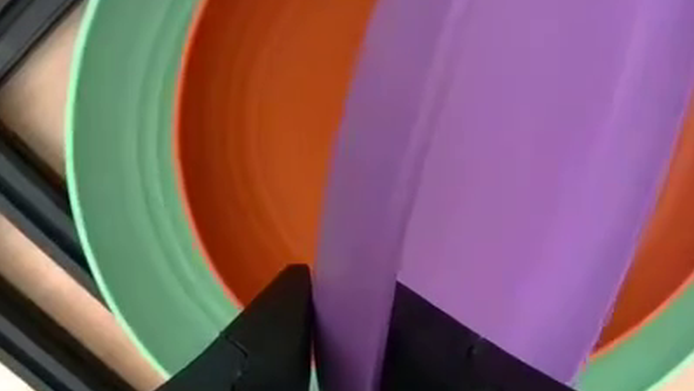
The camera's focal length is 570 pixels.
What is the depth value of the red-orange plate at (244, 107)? 20.4 centimetres
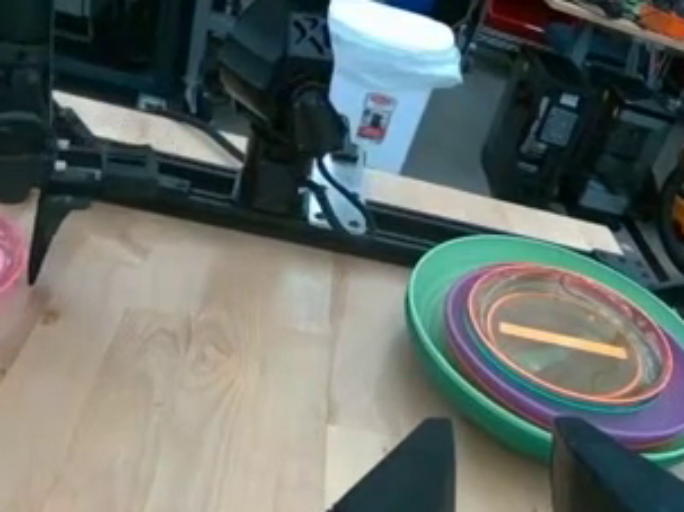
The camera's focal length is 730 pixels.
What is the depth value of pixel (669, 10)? 308.9 centimetres
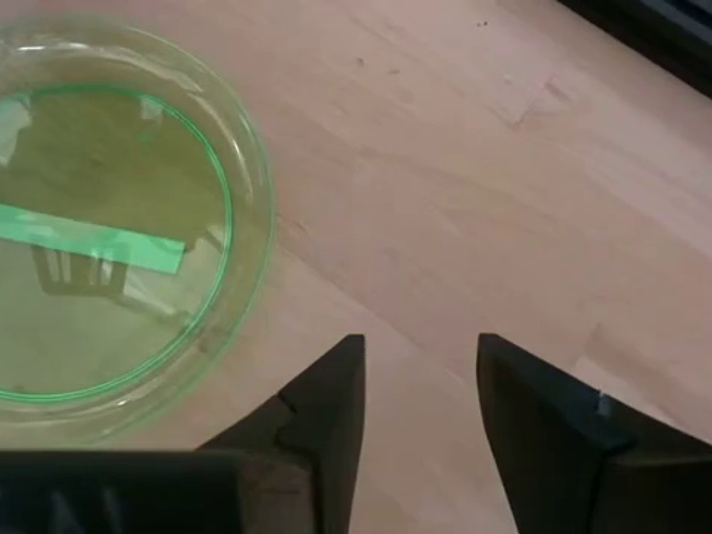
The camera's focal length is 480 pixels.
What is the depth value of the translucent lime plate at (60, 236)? 18.0 centimetres
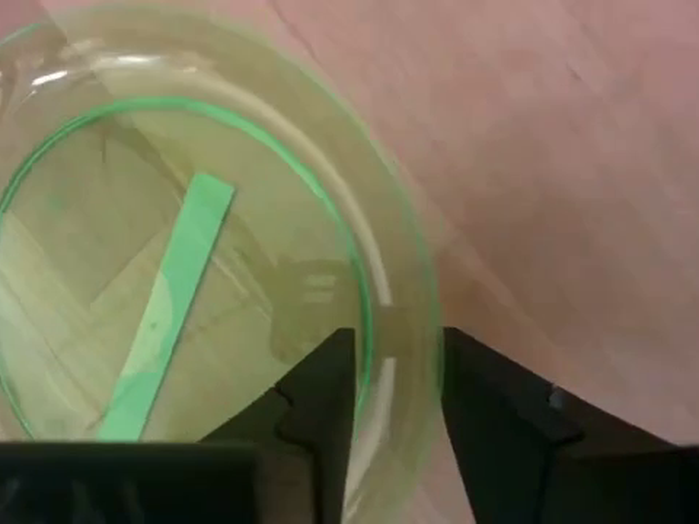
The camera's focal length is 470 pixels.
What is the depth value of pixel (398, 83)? 11.0 centimetres
